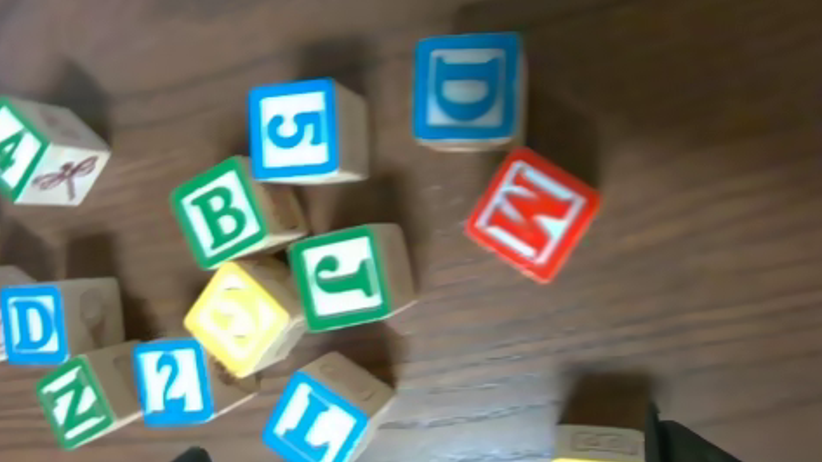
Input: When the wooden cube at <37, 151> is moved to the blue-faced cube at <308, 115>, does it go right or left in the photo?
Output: right
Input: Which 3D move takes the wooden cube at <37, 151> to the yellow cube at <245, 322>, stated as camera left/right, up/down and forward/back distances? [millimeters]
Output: right: 83 mm, then down: 62 mm, then back: 17 mm
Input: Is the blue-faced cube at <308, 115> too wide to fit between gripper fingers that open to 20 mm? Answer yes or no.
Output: yes
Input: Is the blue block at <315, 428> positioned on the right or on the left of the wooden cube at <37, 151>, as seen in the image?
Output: right
